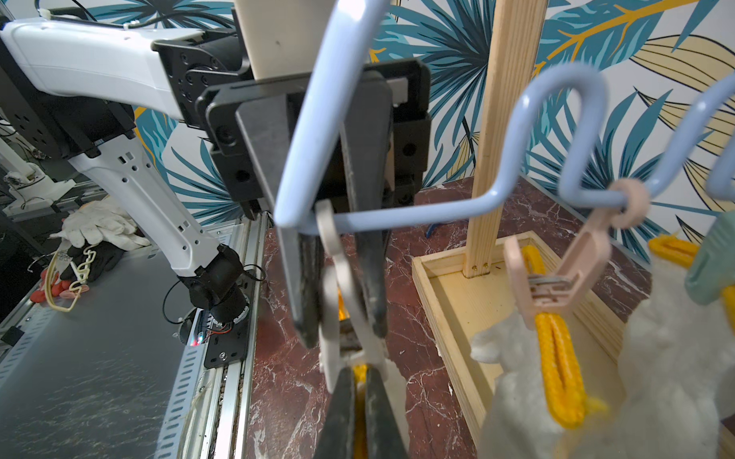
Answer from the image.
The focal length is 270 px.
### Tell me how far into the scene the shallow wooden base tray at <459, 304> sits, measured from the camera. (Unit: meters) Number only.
0.483

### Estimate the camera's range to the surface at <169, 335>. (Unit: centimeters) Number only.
50.8

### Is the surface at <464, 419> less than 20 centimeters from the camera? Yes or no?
No.

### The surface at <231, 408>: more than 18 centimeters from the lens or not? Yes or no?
Yes.

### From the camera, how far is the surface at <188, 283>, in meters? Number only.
0.426

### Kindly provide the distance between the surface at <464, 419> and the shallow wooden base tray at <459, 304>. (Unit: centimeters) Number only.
16.6

